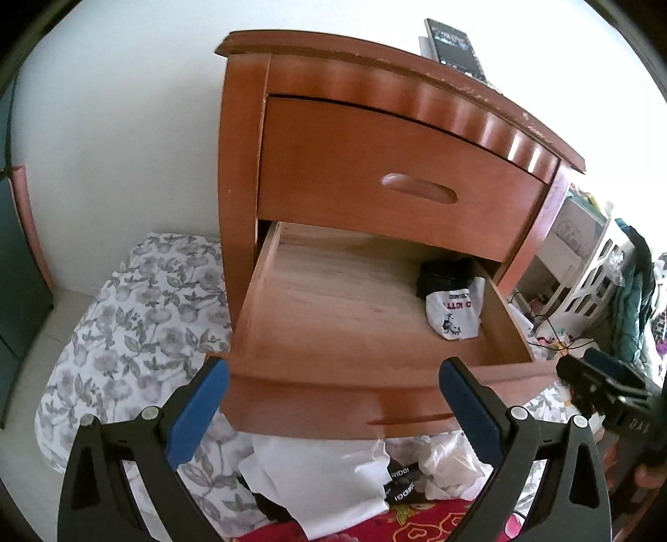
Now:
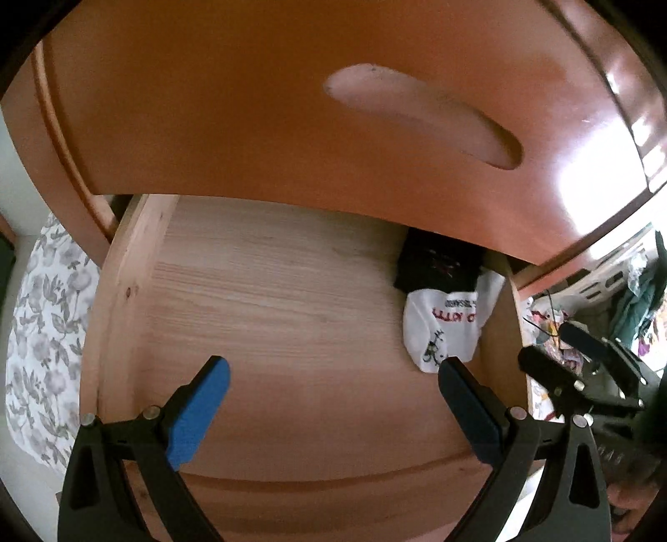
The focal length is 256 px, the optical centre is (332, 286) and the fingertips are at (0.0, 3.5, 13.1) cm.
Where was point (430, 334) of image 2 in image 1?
[444, 316]
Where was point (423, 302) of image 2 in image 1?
[436, 299]
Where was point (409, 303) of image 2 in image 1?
[428, 300]
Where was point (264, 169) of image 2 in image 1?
[348, 213]
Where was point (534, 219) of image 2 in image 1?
[482, 229]
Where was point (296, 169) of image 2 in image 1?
[366, 215]
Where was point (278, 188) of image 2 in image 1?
[354, 222]
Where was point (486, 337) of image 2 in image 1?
[484, 320]
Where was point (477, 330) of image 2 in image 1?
[475, 313]
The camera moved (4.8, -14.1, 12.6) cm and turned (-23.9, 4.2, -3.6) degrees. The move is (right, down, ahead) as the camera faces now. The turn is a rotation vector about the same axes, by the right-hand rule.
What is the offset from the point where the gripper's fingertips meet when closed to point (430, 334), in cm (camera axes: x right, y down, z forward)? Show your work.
In image 1: (444, 316)
Lens distortion: small
Without the rotation = (444, 316) rotated by (23.9, -4.2, 3.6) degrees = (427, 214)
Shift in y = 214 - 334 = -120 px
Pixels from centre = 214 - 286 = -72 px
Depth = (focal length * move down - pixels from centre * move ahead) / shift = (256 * (-14.1) - (-72) * 12.6) / (-120) = (-3609.6 - (-907.2)) / (-120) = -2702.4 / (-120) = 22.5 cm
Right of the camera ~ 9.2 cm
Down from the camera ~ 4.5 cm
Offset = (right, down, depth) - fingertips = (9.2, 4.5, 22.5) - (0.0, 3.5, 13.1) = (9.2, 1.0, 9.4) cm
Between the fingers? no
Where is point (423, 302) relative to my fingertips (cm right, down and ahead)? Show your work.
In image 1: (436, 299)
Lens distortion: small
Without the rotation = (436, 299) rotated by (23.9, -4.2, 3.6) degrees = (423, 195)
Shift in y = 195 - 302 = -107 px
Pixels from centre = 195 - 286 = -91 px
Depth = (focal length * move down - pixels from centre * move ahead) / shift = (256 * (-14.1) - (-91) * 12.6) / (-107) = (-3609.6 - (-1146.6)) / (-107) = -2463 / (-107) = 23.0 cm
Right of the camera ~ 8.6 cm
Down from the camera ~ 1.5 cm
Offset = (right, down, depth) - fingertips = (8.6, 1.5, 23.0) - (0.0, 3.5, 13.1) = (8.6, -2.0, 9.9) cm
Between the fingers? no
